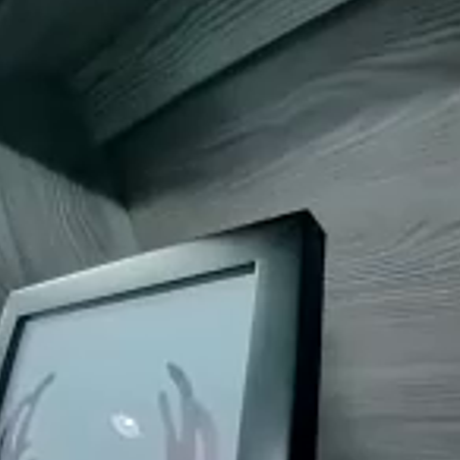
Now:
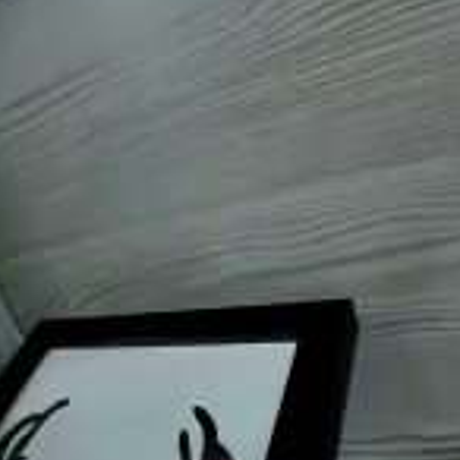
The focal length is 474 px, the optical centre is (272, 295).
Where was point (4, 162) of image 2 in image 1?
hidden
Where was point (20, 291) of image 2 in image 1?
hidden
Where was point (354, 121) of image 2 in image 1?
out of view
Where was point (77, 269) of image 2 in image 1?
hidden
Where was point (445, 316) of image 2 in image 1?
out of view
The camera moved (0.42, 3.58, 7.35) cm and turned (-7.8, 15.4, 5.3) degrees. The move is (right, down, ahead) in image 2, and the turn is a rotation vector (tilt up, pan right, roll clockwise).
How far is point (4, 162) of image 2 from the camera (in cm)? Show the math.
Match in image 1: hidden, so can't triangulate
Estimated depth ≈ 20.5 cm
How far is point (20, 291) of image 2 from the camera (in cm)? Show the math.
Match in image 1: hidden, so can't triangulate
Estimated depth ≈ 24.4 cm
